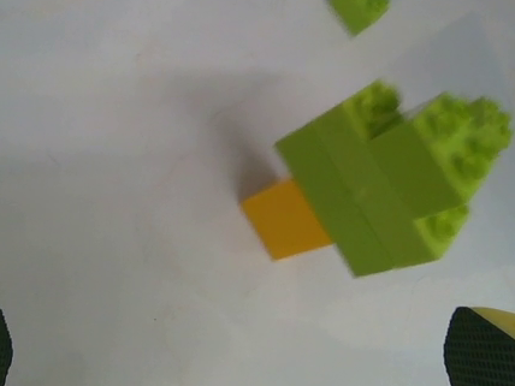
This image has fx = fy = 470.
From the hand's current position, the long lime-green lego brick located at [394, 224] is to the right.
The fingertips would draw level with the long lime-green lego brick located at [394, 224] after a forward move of 6.9 cm.
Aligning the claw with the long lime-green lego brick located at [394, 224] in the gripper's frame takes 5.9 cm right and 2.1 cm down.
